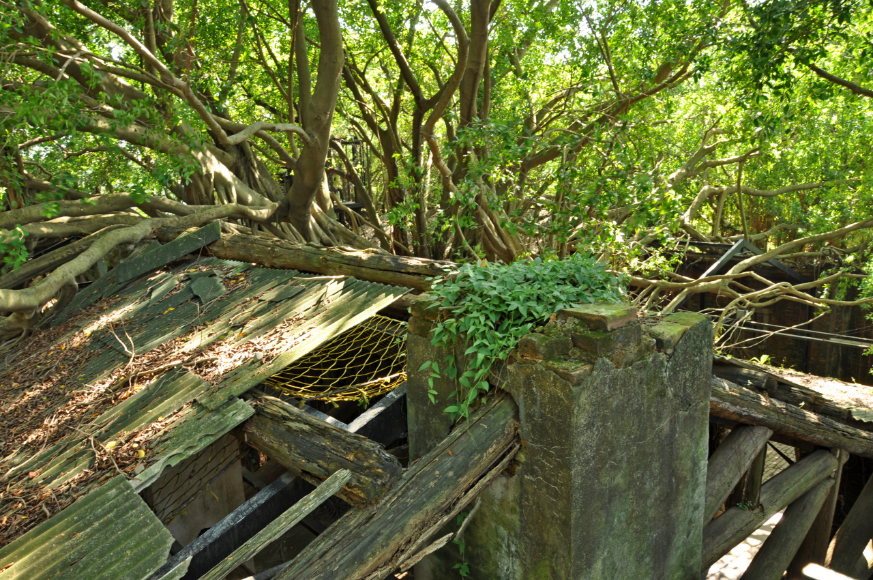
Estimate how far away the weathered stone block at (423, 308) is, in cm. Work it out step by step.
Opposite edges: (410, 310), (439, 310)
Real span ≈ 18.3 cm
Apparent span = 439 − 410 = 29 px
Focal length ≈ 570 px
Distance from the camera = focal length × real span / apparent span = 570 × 18.3 / 29 = 359.7 cm
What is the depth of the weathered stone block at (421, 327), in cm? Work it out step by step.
Opposite edges: (408, 321), (434, 327)
Real span ≈ 17.3 cm
Apparent span = √((434 − 408)² + (327 − 321)²) = 27 px
Distance from the camera = focal length × real span / apparent span = 570 × 17.3 / 27 = 365.2 cm
